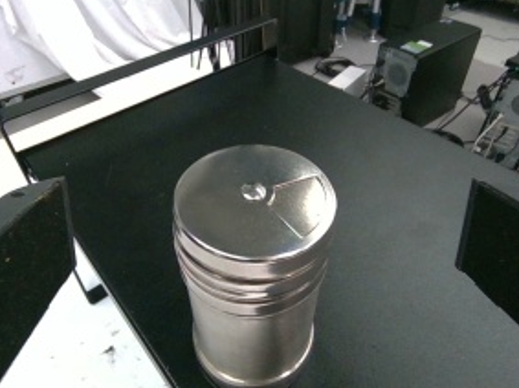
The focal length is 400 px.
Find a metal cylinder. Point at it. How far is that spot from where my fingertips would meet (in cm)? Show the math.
Where the fingertips would meet: pixel (258, 197), depth ~ 11.2 cm
Metal cylinder: pixel (255, 194), depth ~ 9.8 cm
Ahead = object depth - fingertip depth = 9.8 - 11.2 = -1.4 cm
Right of the fingertips ~ -0.2 cm
Down from the fingertips ~ -0.2 cm
Total distance = sqrt(ahead**2 + right**2 + down**2) = sqrt((-1.4)**2 + (-0.2)**2 + (-0.2)**2) = 1.4 cm
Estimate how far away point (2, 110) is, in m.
0.227
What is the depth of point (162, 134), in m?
0.255
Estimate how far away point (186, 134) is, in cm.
25.4
